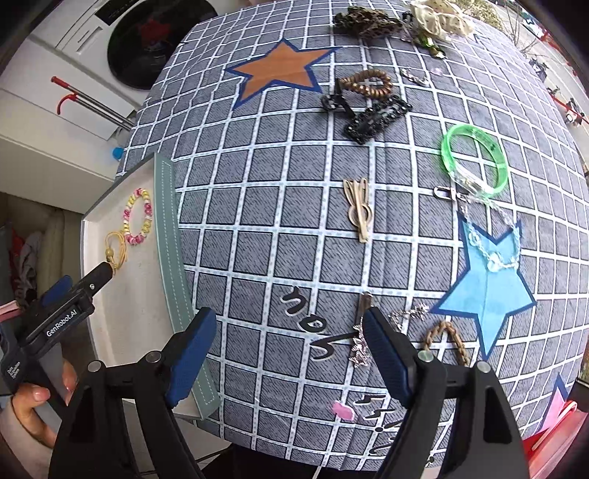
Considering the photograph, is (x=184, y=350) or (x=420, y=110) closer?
(x=184, y=350)

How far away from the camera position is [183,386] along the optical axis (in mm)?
67

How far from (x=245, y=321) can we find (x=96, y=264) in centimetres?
29.5

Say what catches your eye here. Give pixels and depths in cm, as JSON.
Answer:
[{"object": "checked tablecloth", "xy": [257, 221], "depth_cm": 20.3}]

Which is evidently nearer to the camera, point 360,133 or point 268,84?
point 360,133

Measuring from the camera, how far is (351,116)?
7.41 inches

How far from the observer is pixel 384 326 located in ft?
0.287

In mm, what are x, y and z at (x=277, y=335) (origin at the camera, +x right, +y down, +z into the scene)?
(-10, 73, 187)

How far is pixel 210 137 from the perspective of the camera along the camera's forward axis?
0.766 ft

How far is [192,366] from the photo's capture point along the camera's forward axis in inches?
3.05

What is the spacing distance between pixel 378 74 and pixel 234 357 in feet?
1.061

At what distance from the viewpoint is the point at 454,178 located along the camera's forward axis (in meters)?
0.157

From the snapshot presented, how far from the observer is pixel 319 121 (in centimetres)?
19.9

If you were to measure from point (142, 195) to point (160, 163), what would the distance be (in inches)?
2.16

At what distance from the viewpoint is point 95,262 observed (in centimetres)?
27.6

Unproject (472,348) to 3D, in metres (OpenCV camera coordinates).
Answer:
(0.163, 0.086, 0.138)

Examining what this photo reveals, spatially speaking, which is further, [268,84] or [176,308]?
[268,84]

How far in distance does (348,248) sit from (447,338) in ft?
0.390
